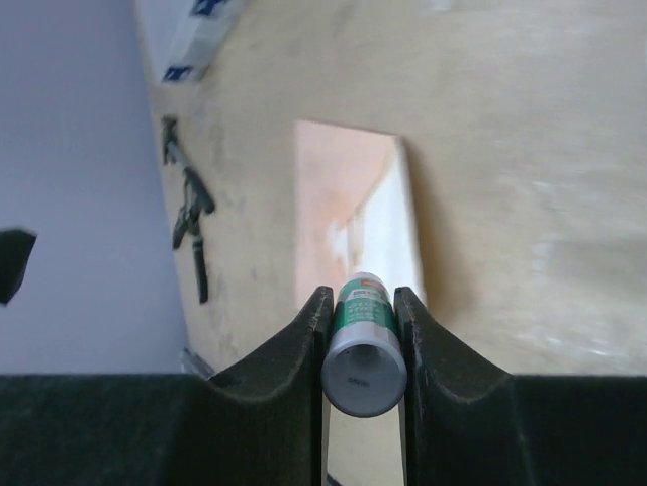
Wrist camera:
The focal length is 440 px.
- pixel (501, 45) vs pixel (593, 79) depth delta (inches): 1.2
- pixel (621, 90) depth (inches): 5.8
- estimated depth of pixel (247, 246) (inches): 18.9
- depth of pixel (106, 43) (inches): 28.5
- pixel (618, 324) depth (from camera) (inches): 6.3
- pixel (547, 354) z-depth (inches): 7.5
